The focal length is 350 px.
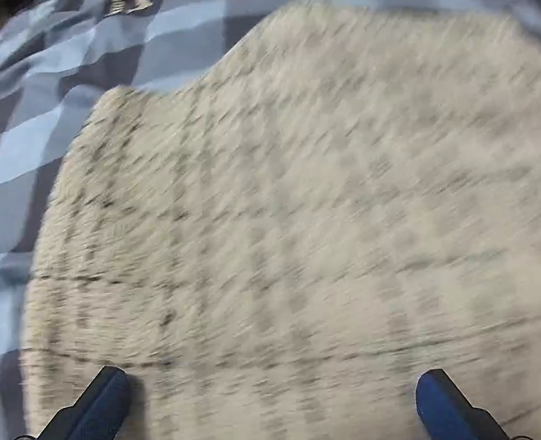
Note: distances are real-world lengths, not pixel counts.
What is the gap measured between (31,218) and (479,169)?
0.853 feet

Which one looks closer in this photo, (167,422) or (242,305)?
(167,422)

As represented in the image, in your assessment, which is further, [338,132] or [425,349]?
[338,132]

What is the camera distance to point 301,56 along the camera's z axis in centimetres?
17.7

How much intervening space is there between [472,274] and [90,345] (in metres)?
0.146

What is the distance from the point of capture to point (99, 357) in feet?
0.336

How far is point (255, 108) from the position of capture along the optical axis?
0.605 ft

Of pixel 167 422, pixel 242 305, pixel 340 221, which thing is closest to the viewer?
pixel 167 422

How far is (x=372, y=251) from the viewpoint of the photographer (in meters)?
0.131

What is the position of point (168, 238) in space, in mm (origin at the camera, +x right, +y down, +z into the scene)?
(-43, 7, 142)

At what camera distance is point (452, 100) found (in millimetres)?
167

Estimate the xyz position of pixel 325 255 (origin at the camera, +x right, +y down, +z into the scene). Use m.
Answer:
(0.021, 0.013, 0.133)

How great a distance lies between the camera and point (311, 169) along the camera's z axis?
0.158 m

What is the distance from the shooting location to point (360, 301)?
0.388ft

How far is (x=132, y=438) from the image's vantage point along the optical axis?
8.8 centimetres

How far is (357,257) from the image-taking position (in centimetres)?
13.0

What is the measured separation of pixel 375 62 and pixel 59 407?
215 mm

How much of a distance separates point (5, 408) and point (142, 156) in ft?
0.521

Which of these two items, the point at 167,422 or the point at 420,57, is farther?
the point at 420,57

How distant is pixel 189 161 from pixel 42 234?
0.080 meters

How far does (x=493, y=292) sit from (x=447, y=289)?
0.067 ft

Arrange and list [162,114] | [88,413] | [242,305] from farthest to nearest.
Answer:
1. [162,114]
2. [242,305]
3. [88,413]

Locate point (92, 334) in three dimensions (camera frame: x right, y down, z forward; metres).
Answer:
(-0.065, 0.039, 0.107)
